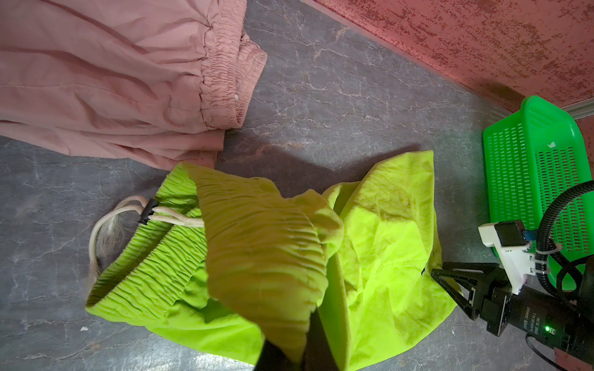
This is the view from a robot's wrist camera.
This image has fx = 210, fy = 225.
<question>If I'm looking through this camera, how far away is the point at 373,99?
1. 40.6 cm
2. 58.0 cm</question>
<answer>1.</answer>
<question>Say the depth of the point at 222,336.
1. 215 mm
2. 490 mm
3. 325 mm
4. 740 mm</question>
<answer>1.</answer>
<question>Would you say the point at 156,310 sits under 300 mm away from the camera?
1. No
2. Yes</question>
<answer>2.</answer>
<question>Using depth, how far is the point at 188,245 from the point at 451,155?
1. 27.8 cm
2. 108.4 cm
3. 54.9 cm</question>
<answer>3.</answer>
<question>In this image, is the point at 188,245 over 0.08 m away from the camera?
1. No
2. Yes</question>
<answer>2.</answer>
